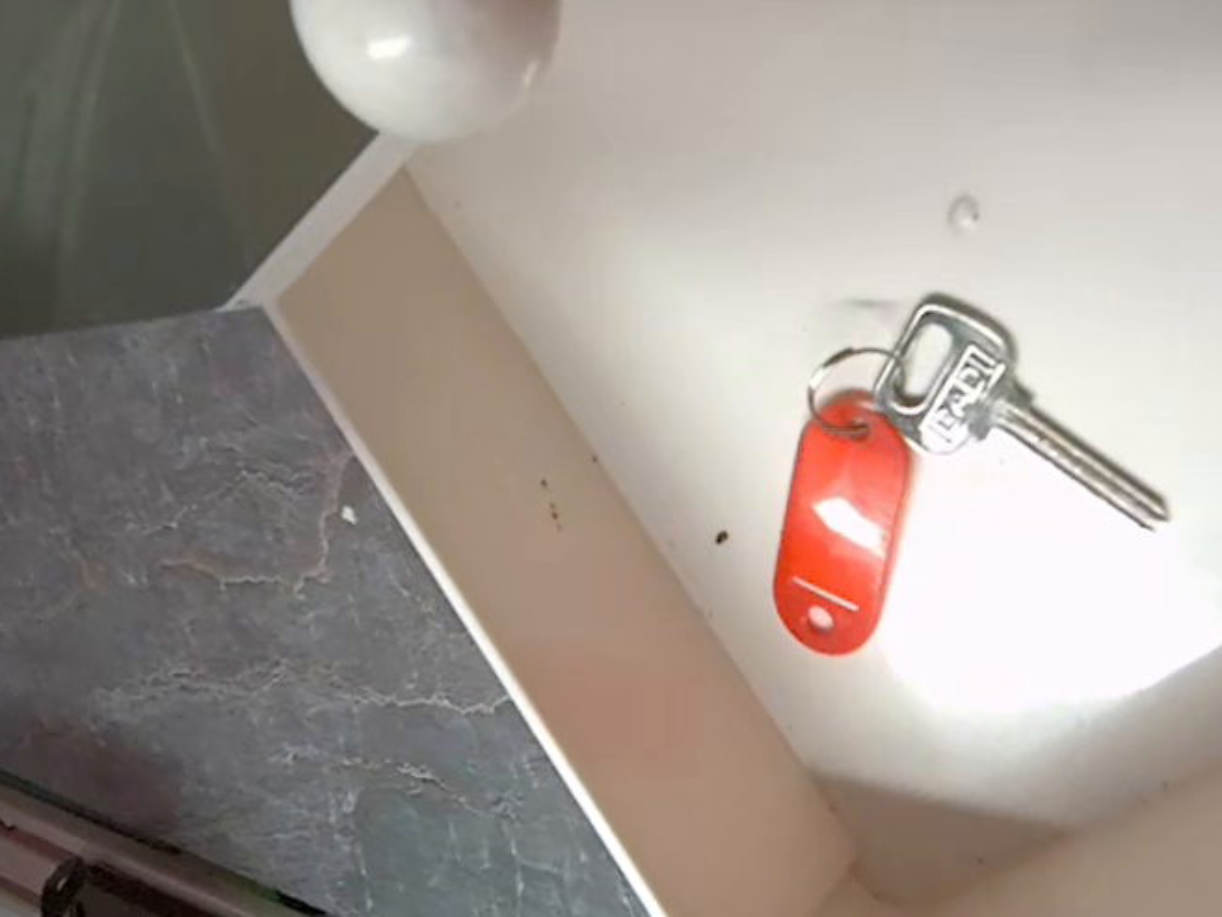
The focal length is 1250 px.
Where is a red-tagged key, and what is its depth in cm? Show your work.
Position in the image: (858, 460)
Endpoints: (817, 650), (867, 398)
Apparent size = √((867 − 817)² + (650 − 398)²) = 257 px
Physical size ≈ 5.0 cm
Distance = focal length × physical size / apparent size = 1250 × 5.0 / 257 = 24.3 cm
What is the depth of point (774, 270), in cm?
23.4
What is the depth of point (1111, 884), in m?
0.20
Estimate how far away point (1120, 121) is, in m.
0.20
